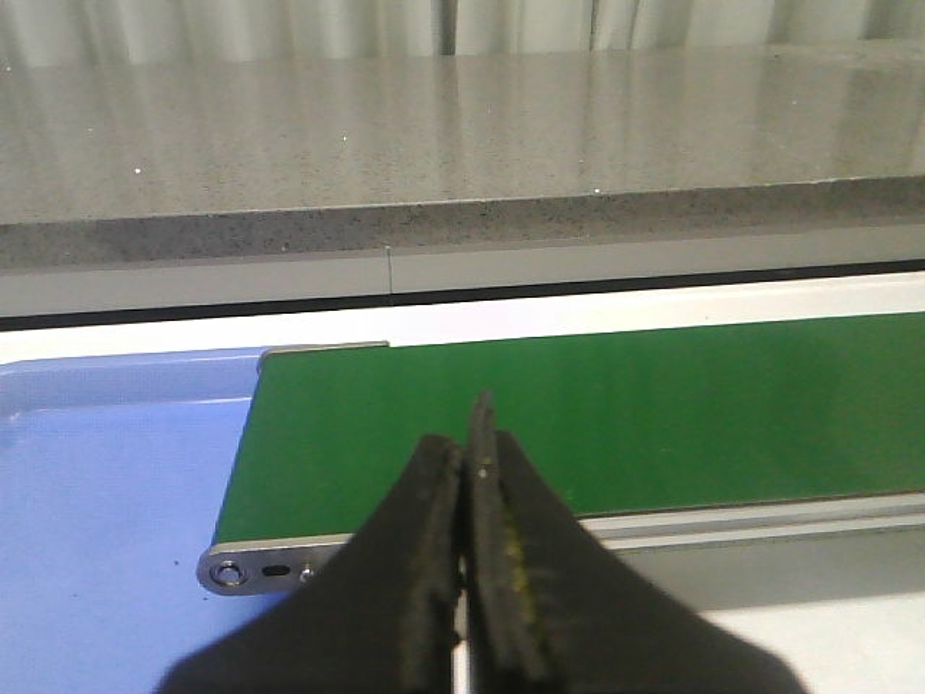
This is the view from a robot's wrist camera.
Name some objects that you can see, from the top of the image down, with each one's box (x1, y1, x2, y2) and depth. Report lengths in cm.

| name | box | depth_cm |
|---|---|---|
| green panel with metal frame | [199, 312, 925, 594] | 36.4 |
| blue panel | [0, 350, 278, 694] | 44.2 |

